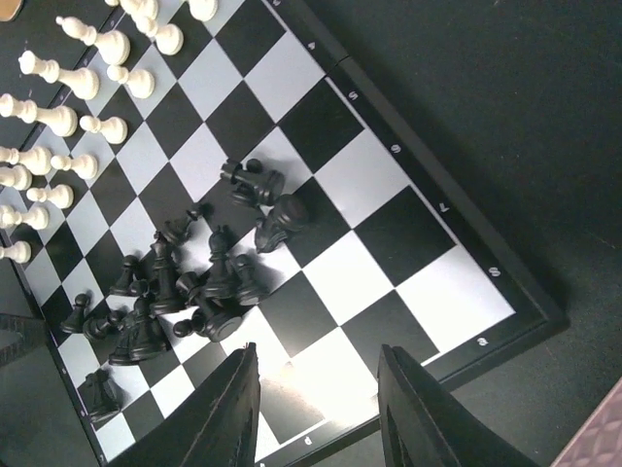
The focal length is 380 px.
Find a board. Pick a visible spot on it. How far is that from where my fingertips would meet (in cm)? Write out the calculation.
Where the fingertips would meet: pixel (318, 367), depth ≈ 9.6 cm
Board: pixel (398, 263), depth ≈ 15.8 cm
Forward = object depth − fingertip depth = 15.8 − 9.6 = 6.2 cm
Right of the fingertips ≈ 3.5 cm
Down from the fingertips ≈ -2.1 cm
Total distance = √(forward² + right² + down²) = √(6.2² + 3.5² + (-2.1)²) = 7.4 cm
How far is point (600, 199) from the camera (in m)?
0.142
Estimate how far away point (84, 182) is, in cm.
24.1
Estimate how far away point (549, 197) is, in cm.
14.8
